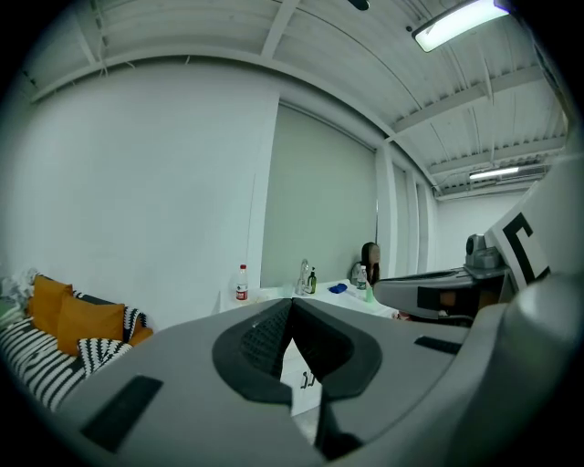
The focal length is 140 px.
Work out which of the spot at (x=420, y=230) and the spot at (x=298, y=132) is closer to the camera.
Answer: The spot at (x=298, y=132)
What's the z-distance of the spot at (x=189, y=285) from the camera?
Answer: 0.73 m
Estimate how far from the lens the spot at (x=410, y=214) is.
Answer: 2.24 m
Figure out whether the spot at (x=267, y=228) or the spot at (x=315, y=212) is nearer the camera.
Answer: The spot at (x=267, y=228)
depth of the spot at (x=337, y=174)
Answer: 1.48 m
Give the 3D distance separating the spot at (x=420, y=230) and the spot at (x=337, y=174).
Answer: 2.27 m
